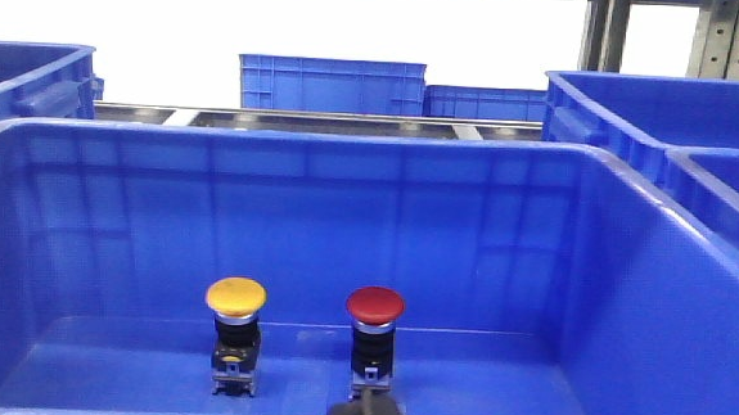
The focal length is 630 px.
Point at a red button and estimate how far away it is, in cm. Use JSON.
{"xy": [373, 305], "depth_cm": 41.8}
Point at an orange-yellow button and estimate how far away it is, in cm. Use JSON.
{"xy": [235, 296], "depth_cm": 41.6}
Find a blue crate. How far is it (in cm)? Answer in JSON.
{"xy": [275, 82], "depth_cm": 146.3}
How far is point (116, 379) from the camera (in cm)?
44.7
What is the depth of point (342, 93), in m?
1.481
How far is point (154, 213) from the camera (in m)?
0.471
